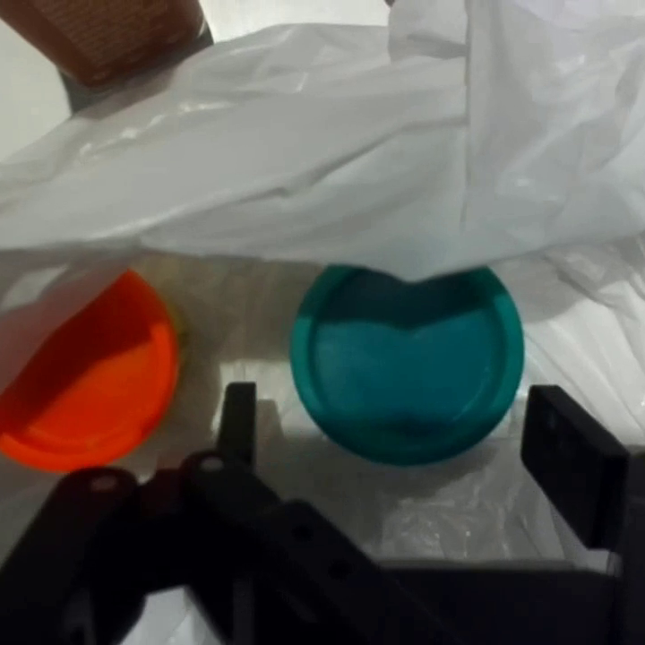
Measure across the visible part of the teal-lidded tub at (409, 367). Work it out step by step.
Real size ~ 5.8 cm
Edge pixels: (291, 364), (523, 368)
Size in pixels = sqrt((523 - 291)**2 + (368 - 364)**2) = 232 px
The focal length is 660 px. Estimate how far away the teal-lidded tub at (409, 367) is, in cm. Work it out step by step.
Depth = focal length * real size / size in pixels = 660 * 5.8 / 232 = 16.5 cm
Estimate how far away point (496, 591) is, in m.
0.091
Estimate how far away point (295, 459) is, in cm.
19.7
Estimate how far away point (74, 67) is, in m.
0.170
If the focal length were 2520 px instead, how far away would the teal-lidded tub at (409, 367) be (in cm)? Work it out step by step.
Depth = focal length * real size / size in pixels = 2520 * 5.8 / 232 = 63.0 cm
